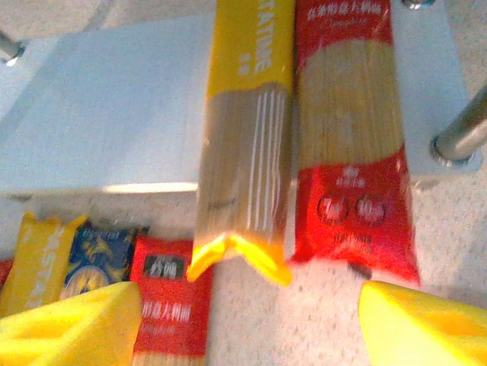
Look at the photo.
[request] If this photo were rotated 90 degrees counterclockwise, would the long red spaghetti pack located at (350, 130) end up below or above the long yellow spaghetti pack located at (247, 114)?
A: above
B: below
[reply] A
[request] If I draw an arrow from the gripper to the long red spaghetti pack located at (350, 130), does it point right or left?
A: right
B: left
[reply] A
